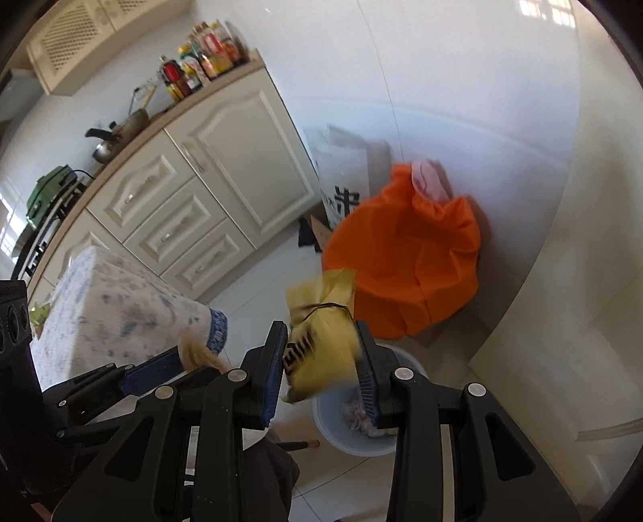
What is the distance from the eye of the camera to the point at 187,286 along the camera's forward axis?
1.010 meters

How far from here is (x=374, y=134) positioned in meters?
0.540

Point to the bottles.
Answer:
(203, 61)

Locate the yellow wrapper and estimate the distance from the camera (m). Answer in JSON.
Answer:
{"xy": [321, 341], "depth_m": 0.095}

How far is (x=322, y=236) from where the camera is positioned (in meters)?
0.918

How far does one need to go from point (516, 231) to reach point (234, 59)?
3.289ft

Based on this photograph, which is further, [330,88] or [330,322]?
[330,88]

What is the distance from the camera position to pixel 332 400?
526 millimetres

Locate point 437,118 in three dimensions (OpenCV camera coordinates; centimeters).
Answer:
(21.9, -26.1, 35.1)

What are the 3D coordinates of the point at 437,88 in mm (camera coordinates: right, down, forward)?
(202, -291, 298)

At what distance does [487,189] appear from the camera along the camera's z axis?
0.361m

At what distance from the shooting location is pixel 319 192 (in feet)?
3.707

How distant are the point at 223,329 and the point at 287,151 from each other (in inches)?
30.34

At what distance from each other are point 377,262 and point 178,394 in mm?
472

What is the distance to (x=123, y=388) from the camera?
0.338ft

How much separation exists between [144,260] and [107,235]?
19.4 centimetres

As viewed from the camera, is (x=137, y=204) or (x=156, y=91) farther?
(x=156, y=91)

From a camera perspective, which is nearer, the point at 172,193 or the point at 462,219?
the point at 462,219

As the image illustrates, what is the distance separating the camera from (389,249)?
0.501 m
